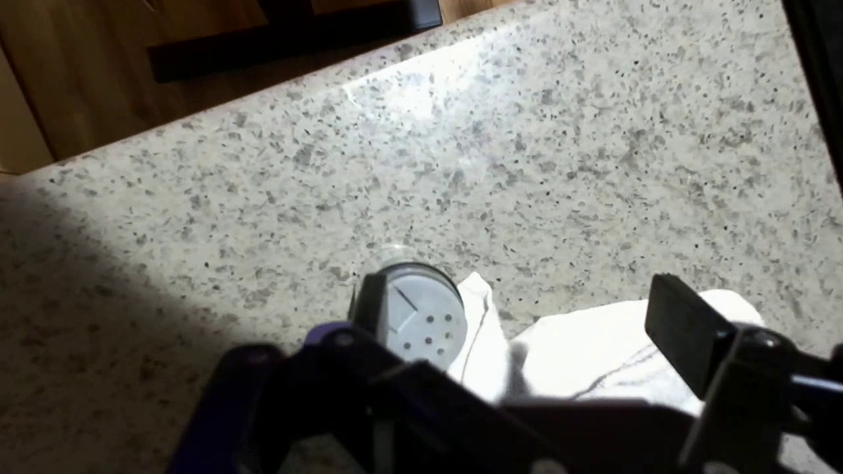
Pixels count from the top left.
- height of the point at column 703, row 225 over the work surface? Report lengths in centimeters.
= 0.0
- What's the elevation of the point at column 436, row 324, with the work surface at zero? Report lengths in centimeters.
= 3.1
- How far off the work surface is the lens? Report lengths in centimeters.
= 28.1
